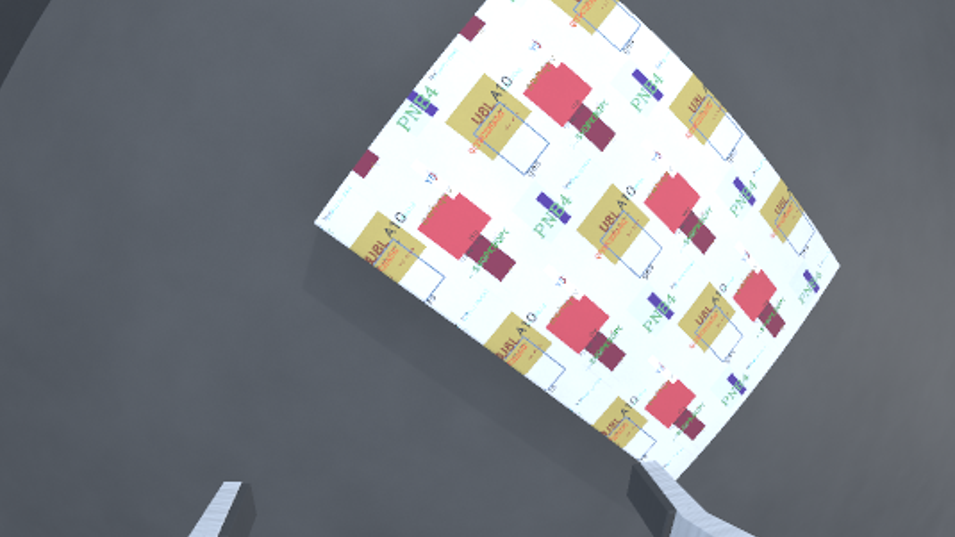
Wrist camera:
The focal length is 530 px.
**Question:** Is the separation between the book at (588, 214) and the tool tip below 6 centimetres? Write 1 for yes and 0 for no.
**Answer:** 0

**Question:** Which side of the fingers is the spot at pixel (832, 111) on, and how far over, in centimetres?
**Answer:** right: 20.0 centimetres

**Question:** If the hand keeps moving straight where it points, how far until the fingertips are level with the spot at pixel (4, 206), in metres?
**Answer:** 0.090 metres

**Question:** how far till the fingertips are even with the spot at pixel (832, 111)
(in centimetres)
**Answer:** 9.4 centimetres

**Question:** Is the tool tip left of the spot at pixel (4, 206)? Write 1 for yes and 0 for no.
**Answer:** 0

